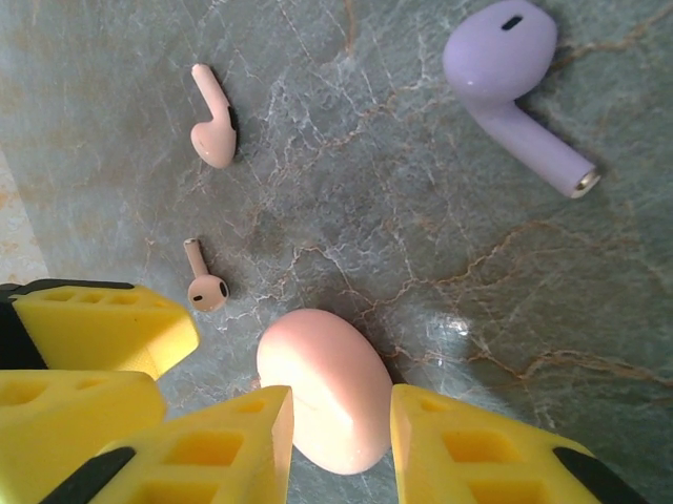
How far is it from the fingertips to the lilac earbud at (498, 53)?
about 7.6 cm
